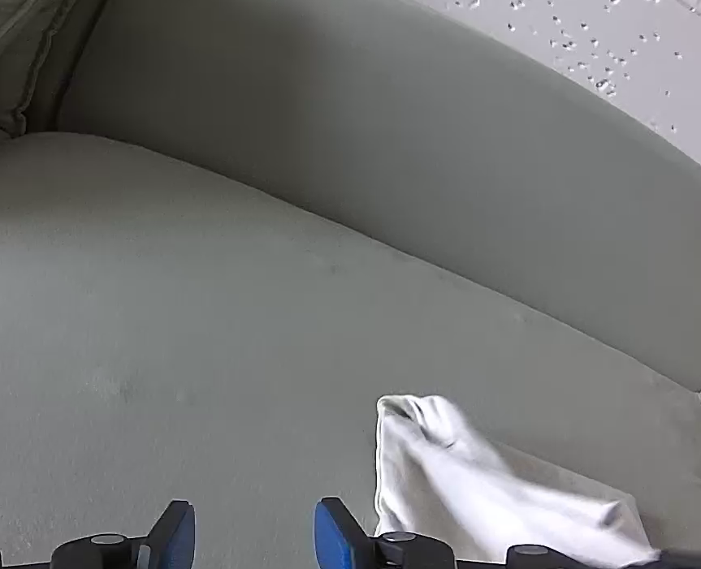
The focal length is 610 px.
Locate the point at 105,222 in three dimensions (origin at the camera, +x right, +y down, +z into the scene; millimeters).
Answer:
(-191, -53, 452)

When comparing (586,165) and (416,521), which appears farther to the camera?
(586,165)

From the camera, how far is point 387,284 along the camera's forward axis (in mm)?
540

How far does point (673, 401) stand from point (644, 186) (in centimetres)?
24.6

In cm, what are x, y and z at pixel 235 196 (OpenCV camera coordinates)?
(-10.8, -8.7, 57.6)

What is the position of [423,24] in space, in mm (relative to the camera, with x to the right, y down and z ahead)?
(89, -294, 641)

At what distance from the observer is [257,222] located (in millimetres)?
547

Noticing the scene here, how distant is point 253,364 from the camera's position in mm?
376

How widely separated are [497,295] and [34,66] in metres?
0.572

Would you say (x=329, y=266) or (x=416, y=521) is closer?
(x=416, y=521)

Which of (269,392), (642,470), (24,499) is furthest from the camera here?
(642,470)

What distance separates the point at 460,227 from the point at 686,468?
343 mm

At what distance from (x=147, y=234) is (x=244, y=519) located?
10.55 inches

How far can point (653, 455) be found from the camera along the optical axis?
496 mm

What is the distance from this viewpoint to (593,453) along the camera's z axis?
0.456 metres

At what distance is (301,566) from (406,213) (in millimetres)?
455

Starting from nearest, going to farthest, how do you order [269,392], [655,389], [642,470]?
[269,392], [642,470], [655,389]

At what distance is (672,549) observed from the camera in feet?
1.283

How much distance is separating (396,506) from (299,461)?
0.058 metres

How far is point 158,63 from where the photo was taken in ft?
2.084

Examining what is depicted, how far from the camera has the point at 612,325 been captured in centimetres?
66.5

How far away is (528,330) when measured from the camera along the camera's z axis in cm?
58.0

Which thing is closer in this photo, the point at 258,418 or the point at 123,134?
the point at 258,418
